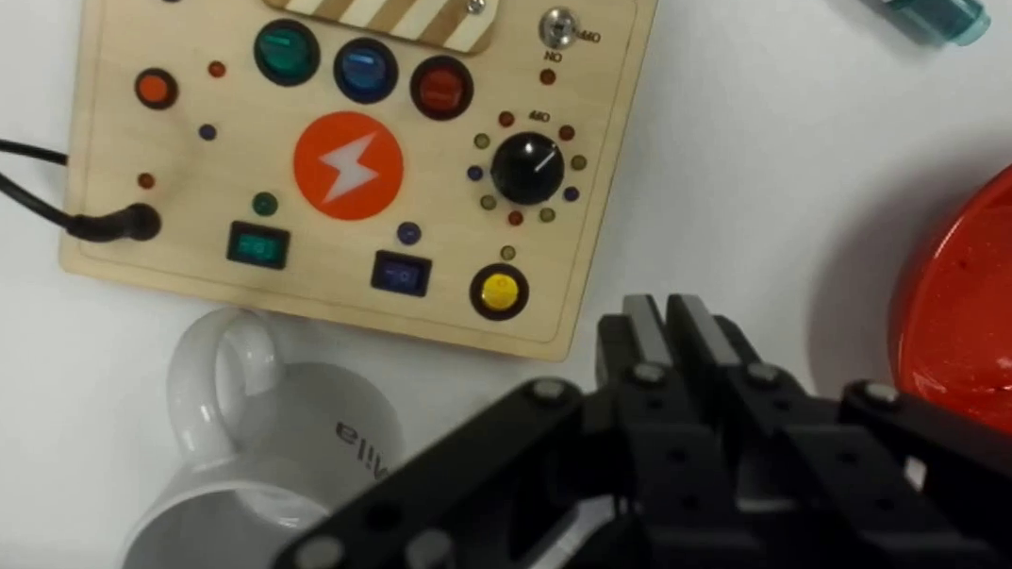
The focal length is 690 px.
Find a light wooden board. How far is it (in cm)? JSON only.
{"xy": [144, 32], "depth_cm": 24.0}
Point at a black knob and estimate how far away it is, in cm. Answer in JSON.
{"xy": [526, 164], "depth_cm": 24.6}
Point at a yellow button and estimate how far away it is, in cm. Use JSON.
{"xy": [501, 290], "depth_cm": 26.5}
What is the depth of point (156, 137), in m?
0.247
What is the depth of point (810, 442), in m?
0.102
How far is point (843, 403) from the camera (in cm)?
12.4
